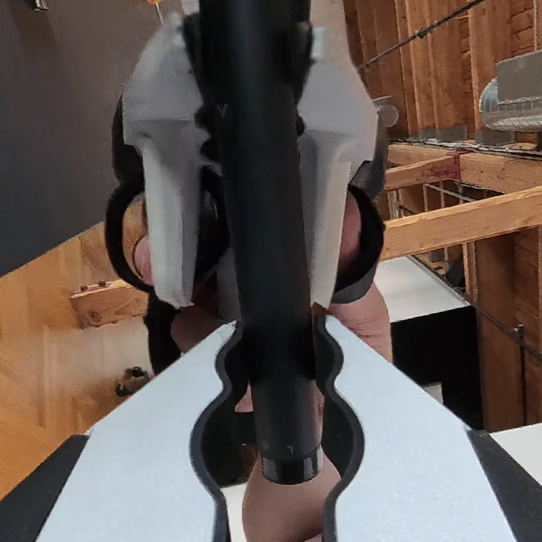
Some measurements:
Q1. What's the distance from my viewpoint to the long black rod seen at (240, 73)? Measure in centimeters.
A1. Around 11.4 cm.

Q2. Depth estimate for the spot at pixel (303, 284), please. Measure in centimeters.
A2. About 12.8 cm from the camera.

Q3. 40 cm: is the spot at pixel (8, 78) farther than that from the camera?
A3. No

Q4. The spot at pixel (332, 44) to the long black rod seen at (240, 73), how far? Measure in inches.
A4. I get 0.8 in.

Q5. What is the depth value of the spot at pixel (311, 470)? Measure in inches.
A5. I'd estimate 5.4 in.

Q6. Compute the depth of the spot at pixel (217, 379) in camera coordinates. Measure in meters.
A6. 0.106 m from the camera.

